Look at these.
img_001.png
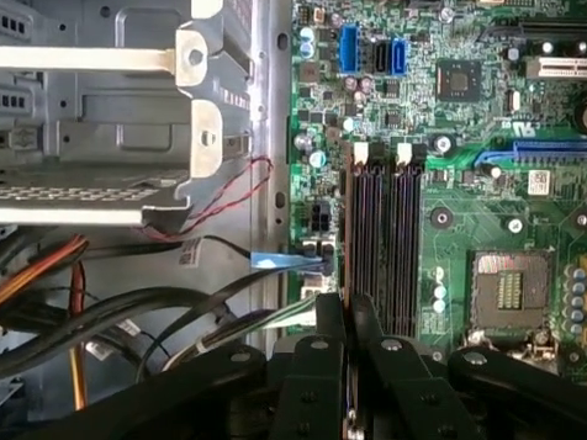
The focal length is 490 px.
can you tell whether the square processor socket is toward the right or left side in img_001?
right
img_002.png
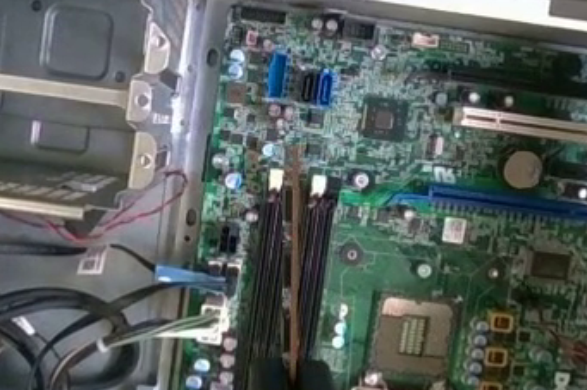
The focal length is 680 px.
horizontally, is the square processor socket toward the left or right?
right
